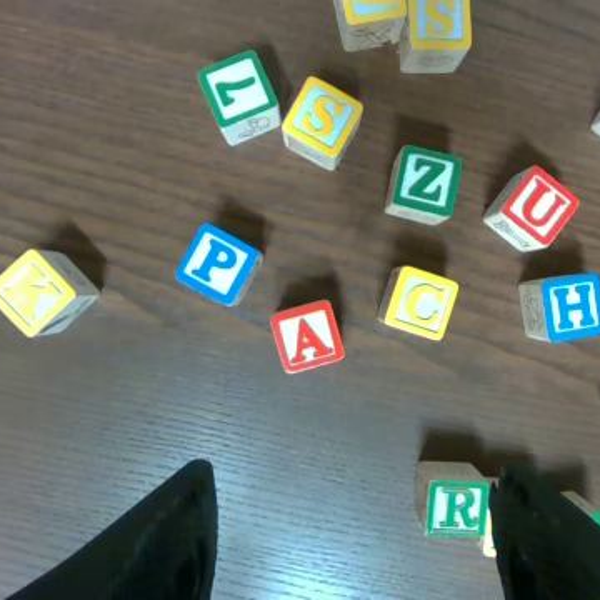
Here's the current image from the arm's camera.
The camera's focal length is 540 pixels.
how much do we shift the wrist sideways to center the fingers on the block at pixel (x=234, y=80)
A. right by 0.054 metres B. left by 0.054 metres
B.
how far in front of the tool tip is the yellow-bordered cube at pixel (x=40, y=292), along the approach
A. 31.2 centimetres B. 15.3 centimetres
B.
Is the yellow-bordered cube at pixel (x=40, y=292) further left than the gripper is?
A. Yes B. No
A.
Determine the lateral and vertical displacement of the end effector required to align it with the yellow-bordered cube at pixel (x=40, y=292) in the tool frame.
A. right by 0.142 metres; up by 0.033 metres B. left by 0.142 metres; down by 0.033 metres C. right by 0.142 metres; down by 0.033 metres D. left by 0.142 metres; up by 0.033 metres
B.
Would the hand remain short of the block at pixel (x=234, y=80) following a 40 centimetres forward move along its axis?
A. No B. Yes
A.
